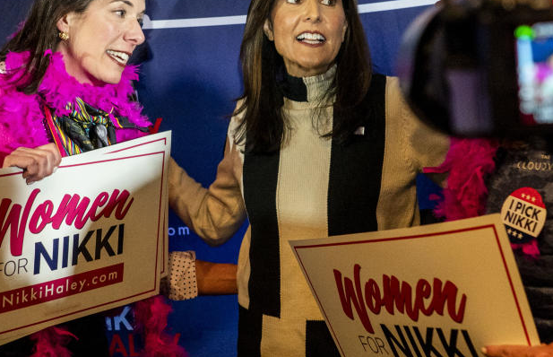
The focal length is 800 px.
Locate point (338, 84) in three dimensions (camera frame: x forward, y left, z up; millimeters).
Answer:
(1816, -141, 213)

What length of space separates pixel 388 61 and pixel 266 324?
0.72m

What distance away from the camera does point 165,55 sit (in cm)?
218

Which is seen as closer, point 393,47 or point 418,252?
point 418,252

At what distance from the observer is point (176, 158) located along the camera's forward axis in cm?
222

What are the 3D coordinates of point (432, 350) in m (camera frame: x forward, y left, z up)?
(1.37, -0.27, -0.29)

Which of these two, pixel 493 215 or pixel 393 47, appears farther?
pixel 393 47

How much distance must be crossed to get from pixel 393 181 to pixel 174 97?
0.73 metres

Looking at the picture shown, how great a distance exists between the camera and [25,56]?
1952mm

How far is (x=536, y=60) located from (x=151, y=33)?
1.66 m

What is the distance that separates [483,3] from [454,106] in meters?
0.09

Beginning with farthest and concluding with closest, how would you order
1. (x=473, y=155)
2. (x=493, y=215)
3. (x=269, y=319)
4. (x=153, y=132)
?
(x=153, y=132)
(x=269, y=319)
(x=473, y=155)
(x=493, y=215)

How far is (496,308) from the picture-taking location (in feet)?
4.12

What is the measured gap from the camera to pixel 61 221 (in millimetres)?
1826

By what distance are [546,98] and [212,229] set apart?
144cm

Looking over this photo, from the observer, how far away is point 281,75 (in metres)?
1.90

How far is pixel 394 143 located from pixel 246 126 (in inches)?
13.9

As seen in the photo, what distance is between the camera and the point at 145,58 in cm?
219

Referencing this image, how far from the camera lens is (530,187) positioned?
1327 millimetres

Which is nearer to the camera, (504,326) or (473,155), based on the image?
(504,326)

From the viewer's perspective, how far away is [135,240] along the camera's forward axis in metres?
1.93

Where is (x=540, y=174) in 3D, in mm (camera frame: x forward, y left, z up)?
(1321, -439, 7)

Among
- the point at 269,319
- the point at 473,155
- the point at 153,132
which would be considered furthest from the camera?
the point at 153,132
